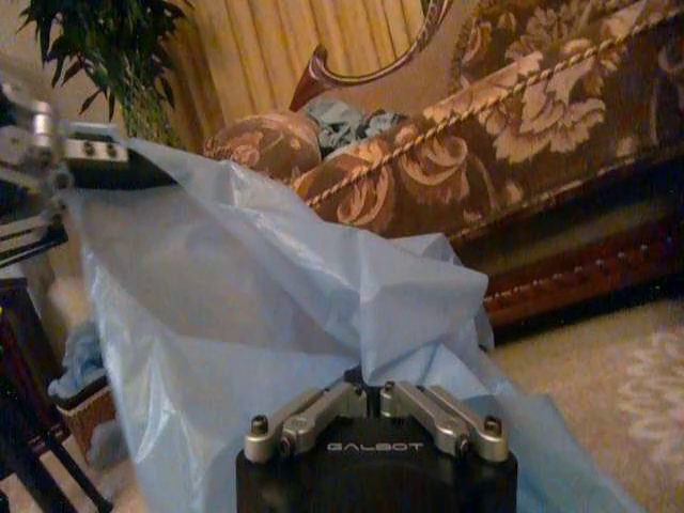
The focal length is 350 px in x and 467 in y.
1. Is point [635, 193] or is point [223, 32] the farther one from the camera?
point [223, 32]
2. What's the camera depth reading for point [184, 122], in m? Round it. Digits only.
2.5
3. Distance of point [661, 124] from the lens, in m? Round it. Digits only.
0.6
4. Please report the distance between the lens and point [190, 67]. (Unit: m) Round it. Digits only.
2.4
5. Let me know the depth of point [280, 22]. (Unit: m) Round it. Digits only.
2.3
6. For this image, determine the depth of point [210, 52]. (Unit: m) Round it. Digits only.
2.4
